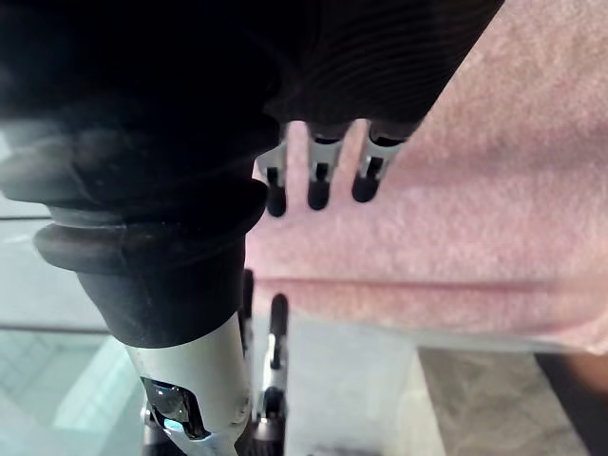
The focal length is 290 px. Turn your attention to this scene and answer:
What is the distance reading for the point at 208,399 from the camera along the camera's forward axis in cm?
8.0

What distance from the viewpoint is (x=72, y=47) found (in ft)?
0.12

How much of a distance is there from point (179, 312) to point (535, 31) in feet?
0.89

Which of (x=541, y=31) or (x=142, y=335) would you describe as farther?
(x=541, y=31)

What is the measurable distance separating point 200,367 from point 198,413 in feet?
0.06

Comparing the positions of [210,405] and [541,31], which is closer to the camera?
[210,405]

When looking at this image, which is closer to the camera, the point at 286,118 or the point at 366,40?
the point at 366,40

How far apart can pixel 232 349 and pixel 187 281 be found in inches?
1.16

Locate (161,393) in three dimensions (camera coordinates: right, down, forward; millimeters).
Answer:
(-36, 41, 76)

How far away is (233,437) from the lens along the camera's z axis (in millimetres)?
97

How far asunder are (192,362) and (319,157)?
4.75 inches

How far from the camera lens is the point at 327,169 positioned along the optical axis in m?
0.17

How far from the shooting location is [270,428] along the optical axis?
0.629ft

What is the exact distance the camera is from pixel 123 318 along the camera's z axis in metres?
0.06

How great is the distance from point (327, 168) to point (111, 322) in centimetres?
13.4

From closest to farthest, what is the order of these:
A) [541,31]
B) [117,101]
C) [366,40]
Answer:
[117,101]
[366,40]
[541,31]

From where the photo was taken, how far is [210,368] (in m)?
0.08

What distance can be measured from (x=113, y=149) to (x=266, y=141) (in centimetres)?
3.0

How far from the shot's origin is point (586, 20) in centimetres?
18.1

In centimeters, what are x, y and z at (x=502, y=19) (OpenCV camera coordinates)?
(13.5, -14.6, 18.7)

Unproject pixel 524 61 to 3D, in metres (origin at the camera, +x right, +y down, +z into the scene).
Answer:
(0.159, -0.125, 0.198)

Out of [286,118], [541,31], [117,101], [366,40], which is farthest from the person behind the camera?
[541,31]

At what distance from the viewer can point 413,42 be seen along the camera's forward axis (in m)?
0.06
